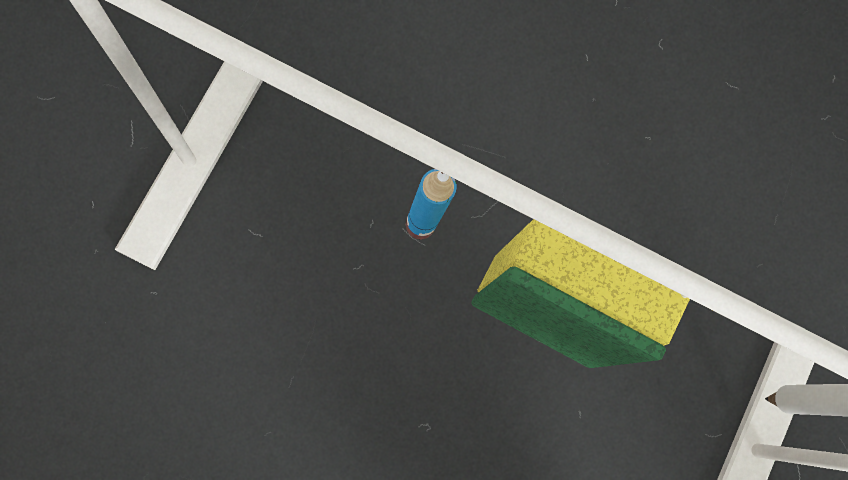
(1) What's the distance to the sponge at (579, 300) from the camera position, in millimetres?
Solution: Close to 359 millimeters.
(2) Guess how far the marker at (430, 203) is from the lens. (in millimetres)
Solution: The camera is 388 millimeters from the marker at (430, 203).
(3) depth from camera for the point at (466, 180)
(in millimetres)
Solution: 343 millimeters from the camera.
(4) camera to the point at (233, 94) distance pls
(in millimetres)
Solution: 652 millimeters from the camera.
(5) Work out how far the point at (481, 72) is from the camera's viewpoint. (in millimetres)
Solution: Close to 685 millimeters.
(6) Using depth, how far is the marker at (430, 203) from the sponge at (579, 300), in millimetres?
Solution: Close to 78 millimeters.
